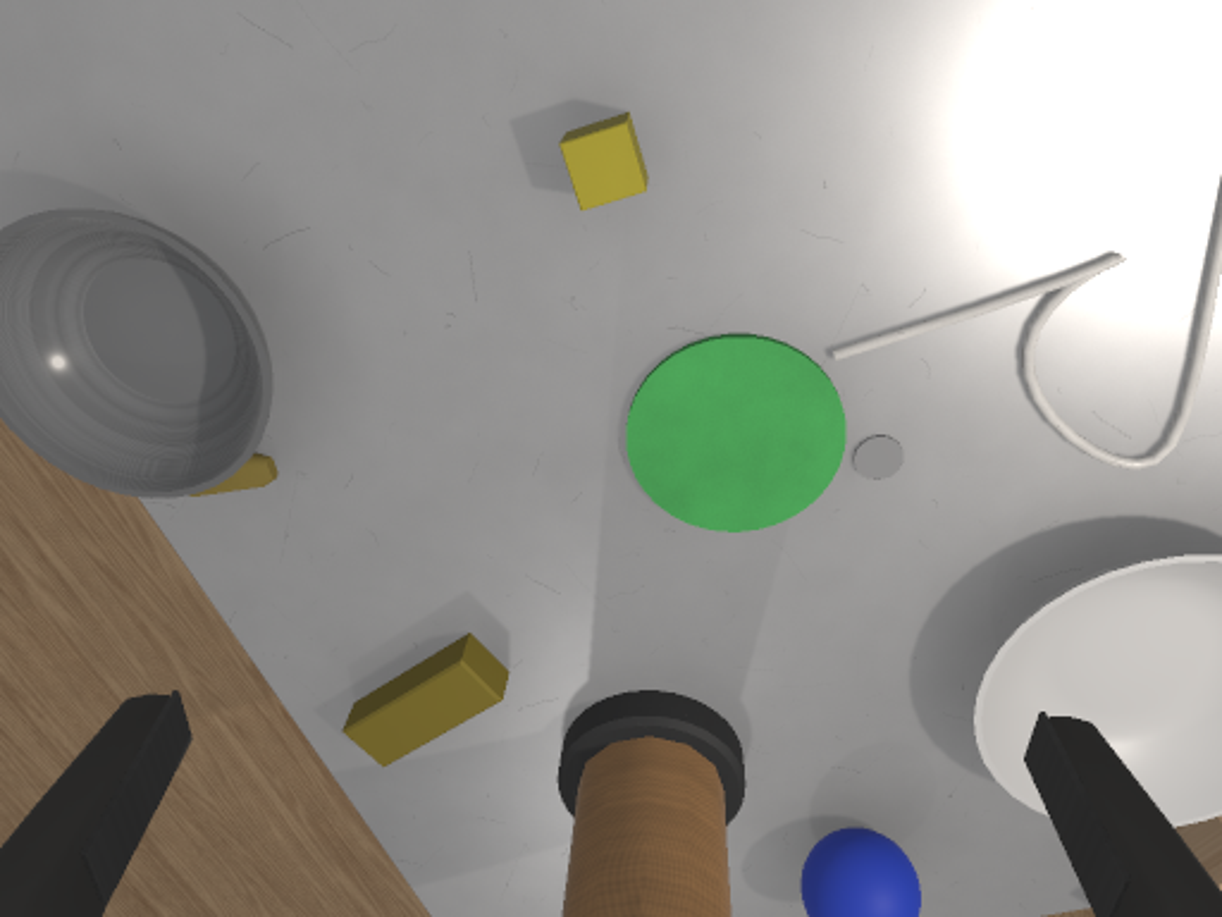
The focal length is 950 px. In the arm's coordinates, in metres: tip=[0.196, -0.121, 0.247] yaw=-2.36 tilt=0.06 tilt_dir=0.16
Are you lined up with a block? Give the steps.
Block: pixel (605, 161)
Where the gripper would land: (658, 201)
Error right in the image: about -0.018 m
Error up in the image: about 0.018 m
Image right, in the arm's axes = (cos(yaw), sin(yaw)) = (cos(-2.36), sin(-2.36)) = (-0.710, -0.704)
Image up, in the arm's axes = (-sin(yaw), cos(yaw)) = (0.704, -0.710)
Move = error right * image right + error up * image up = -0.018 * (-0.710, -0.704) + 0.018 * (0.704, -0.710) = (0.025, 0.000) m
Goal = tip + move = (0.196, -0.121) + (0.025, 0.000) = (0.221, -0.121) m
Length of the move = sqrt(0.025^2 + 0.000^2) = 0.025 m
Lined up (within 0.02 m)? 0.025 >= 0.02, so no
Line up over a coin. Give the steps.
Coin: pixel (879, 457)
Where the gripper would land: (658, 201)
Error right in the image: about 0.092 m
Error up in the image: about -0.099 m
Image right, in the arm's axes = (cos(yaw), sin(yaw)) = (cos(-2.36), sin(-2.36)) = (-0.710, -0.704)
Image up, in the arm's axes = (-sin(yaw), cos(yaw)) = (0.704, -0.710)
Move = error right * image right + error up * image up = 0.092 * (-0.710, -0.704) + (-0.099) * (0.704, -0.710) = (-0.135, 0.006) m
Goal = tip + move = (0.196, -0.121) + (-0.135, 0.006) = (0.061, -0.115) m
Length of the move = sqrt((-0.135)^2 + 0.006^2) = 0.135 m
Lined up to begin with (within 0.02 m)? 0.135 >= 0.02, so no
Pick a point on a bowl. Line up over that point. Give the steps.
Bowl: pixel (127, 354)
Where the gripper would land: (658, 201)
Error right in the image: about -0.208 m
Error up in the image: about -0.067 m
Image right, in the arm's axes = (cos(yaw), sin(yaw)) = (cos(-2.36), sin(-2.36)) = (-0.710, -0.704)
Image up, in the arm's axes = (-sin(yaw), cos(yaw)) = (0.704, -0.710)
Move = error right * image right + error up * image up = -0.208 * (-0.710, -0.704) + (-0.067) * (0.704, -0.710) = (0.101, 0.194) m
Goal = tip + move = (0.196, -0.121) + (0.101, 0.194) = (0.297, 0.073) m
Length of the move = sqrt(0.101^2 + 0.194^2) = 0.219 m
Lined up to begin with (within 0.02 m)? 0.219 >= 0.02, so no
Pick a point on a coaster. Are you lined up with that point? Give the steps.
Coaster: pixel (736, 433)
Where the gripper would land: (658, 201)
Error right in the image: about 0.034 m
Error up in the image: about -0.089 m
Image right, in the arm's axes = (cos(yaw), sin(yaw)) = (cos(-2.36), sin(-2.36)) = (-0.710, -0.704)
Image up, in the arm's axes = (-sin(yaw), cos(yaw)) = (0.704, -0.710)
Move = error right * image right + error up * image up = 0.034 * (-0.710, -0.704) + (-0.089) * (0.704, -0.710) = (-0.087, 0.039) m
Goal = tip + move = (0.196, -0.121) + (-0.087, 0.039) = (0.109, -0.082) m
Length of the move = sqrt((-0.087)^2 + 0.039^2) = 0.095 m
Lined up (within 0.02 m)? 0.095 >= 0.02, so no
